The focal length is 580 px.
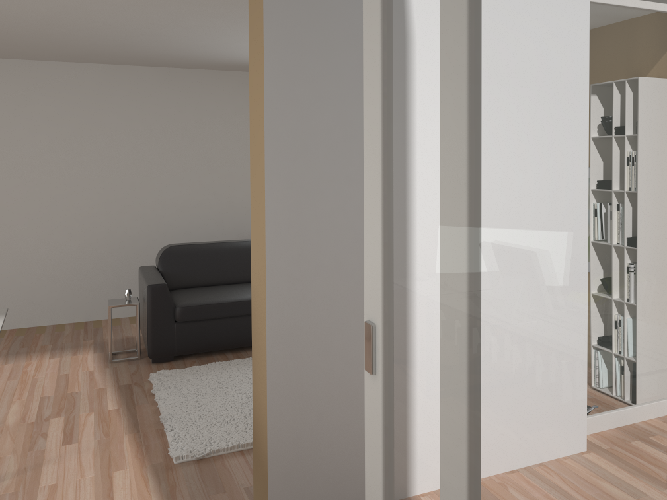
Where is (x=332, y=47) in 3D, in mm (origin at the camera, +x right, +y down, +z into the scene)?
(-6, -901, 2505)

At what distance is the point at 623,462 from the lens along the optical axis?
3.35 ft

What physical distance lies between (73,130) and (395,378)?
511 centimetres

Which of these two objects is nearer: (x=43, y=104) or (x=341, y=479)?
(x=341, y=479)

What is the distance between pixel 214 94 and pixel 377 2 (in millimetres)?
4890

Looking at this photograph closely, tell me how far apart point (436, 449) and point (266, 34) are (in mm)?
1729

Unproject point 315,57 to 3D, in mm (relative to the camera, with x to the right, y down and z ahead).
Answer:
(-79, -847, 2481)

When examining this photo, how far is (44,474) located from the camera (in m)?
3.20

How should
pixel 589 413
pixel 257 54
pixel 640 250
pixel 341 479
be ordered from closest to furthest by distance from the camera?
1. pixel 640 250
2. pixel 589 413
3. pixel 257 54
4. pixel 341 479

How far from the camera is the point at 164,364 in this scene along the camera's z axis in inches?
190

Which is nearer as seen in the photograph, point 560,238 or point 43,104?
point 560,238

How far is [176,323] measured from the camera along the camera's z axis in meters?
4.81

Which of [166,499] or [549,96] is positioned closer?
[549,96]

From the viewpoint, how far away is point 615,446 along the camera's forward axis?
1.03 m

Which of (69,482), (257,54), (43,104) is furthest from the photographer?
(43,104)

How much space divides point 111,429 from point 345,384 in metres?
1.75

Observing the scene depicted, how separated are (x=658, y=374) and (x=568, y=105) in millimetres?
474

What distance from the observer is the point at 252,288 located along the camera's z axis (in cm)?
277

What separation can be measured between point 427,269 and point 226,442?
234cm

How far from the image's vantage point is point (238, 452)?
3411mm

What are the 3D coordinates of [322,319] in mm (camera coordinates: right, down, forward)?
(-50, 307, 2670)

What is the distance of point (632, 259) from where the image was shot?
95 centimetres

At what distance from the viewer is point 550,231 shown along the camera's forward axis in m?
1.12
